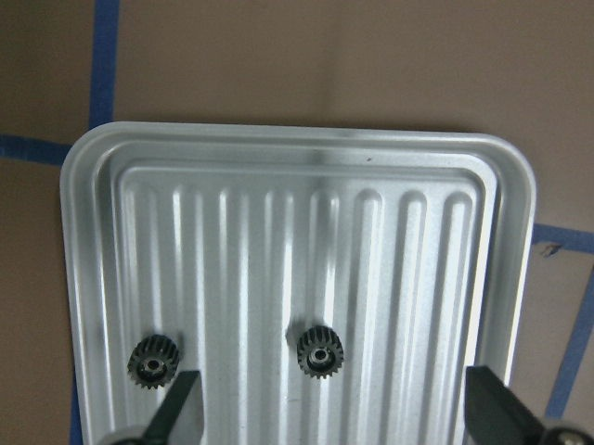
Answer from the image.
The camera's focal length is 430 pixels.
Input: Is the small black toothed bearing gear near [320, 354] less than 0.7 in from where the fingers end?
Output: no
